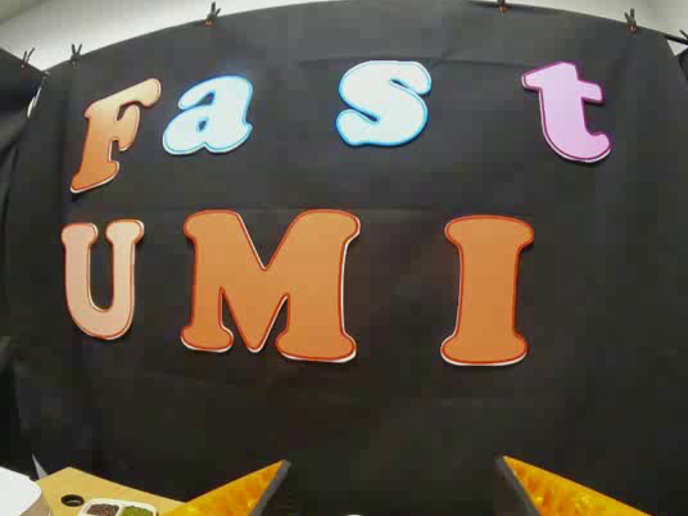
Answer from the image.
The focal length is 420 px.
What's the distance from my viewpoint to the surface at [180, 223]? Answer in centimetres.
80.1cm.
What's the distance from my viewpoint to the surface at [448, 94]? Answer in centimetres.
76.7cm.
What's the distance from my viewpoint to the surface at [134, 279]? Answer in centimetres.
79.9cm.
